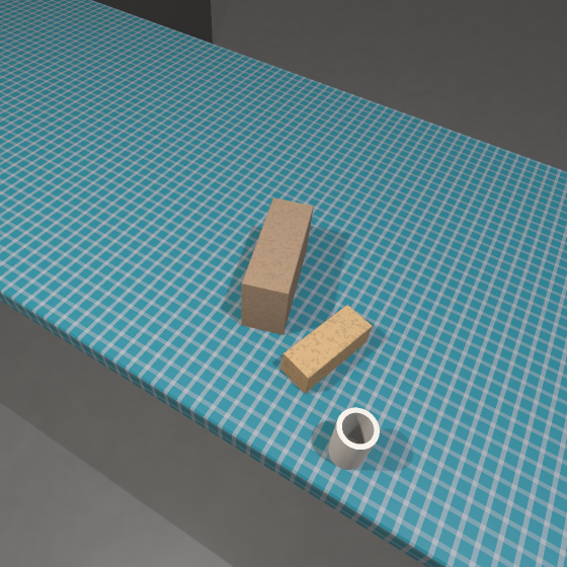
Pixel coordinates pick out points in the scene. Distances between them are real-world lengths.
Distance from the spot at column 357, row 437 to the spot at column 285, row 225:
216mm
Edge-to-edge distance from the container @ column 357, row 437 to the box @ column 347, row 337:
46mm
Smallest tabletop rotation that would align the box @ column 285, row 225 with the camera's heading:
8°
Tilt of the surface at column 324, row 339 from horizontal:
0°
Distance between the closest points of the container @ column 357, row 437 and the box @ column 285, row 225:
112mm
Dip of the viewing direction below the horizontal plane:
51°
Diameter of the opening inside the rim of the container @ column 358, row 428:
26mm
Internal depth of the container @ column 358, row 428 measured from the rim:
49mm
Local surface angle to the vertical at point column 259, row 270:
90°
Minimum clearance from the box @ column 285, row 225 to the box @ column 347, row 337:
27mm
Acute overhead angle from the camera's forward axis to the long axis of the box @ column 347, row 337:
43°
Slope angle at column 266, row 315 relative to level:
90°
